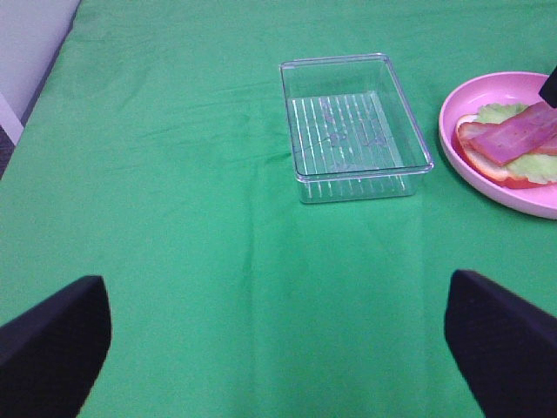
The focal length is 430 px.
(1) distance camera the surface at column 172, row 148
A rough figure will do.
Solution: About 0.50 metres.
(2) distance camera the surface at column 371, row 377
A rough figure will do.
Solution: About 0.34 metres.
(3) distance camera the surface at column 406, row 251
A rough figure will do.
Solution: About 0.41 metres.
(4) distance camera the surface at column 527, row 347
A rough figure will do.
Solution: About 0.09 metres.
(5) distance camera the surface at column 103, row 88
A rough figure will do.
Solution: About 0.58 metres.
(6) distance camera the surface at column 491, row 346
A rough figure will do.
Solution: About 0.10 metres.
